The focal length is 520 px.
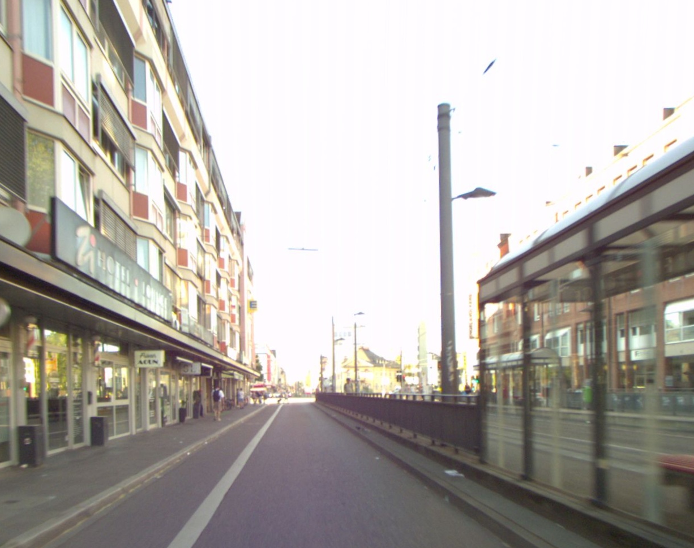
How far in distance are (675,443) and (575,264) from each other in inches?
417

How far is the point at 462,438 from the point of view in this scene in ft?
25.4

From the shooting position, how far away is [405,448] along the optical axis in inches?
431

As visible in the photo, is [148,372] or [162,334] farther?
[148,372]

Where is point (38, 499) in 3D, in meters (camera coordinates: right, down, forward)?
(-4.51, 3.21, 6.58)

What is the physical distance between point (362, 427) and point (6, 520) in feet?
42.6

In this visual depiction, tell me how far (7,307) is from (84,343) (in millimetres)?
3694

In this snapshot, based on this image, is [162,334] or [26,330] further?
[162,334]

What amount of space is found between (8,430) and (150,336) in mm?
6346

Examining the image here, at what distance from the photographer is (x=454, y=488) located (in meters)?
6.92

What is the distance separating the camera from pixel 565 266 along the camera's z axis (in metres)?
5.20

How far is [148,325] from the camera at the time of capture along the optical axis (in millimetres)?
13833

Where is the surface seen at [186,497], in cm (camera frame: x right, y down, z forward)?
(-252, 344, 734)

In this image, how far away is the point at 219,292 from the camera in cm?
3624

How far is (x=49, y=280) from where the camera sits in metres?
8.21

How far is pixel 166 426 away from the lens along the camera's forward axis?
62.3 ft

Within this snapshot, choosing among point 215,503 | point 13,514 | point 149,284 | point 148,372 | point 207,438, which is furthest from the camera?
point 148,372

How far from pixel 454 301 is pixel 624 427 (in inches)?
465

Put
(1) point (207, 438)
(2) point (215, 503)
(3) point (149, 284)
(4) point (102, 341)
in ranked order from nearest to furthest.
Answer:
(2) point (215, 503) < (4) point (102, 341) < (3) point (149, 284) < (1) point (207, 438)

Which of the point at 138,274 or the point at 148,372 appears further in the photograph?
the point at 148,372

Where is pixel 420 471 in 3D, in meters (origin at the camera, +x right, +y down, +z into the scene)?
(1.23, 3.30, 8.36)

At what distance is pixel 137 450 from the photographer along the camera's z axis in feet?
40.1

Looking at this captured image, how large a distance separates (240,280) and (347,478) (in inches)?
1690
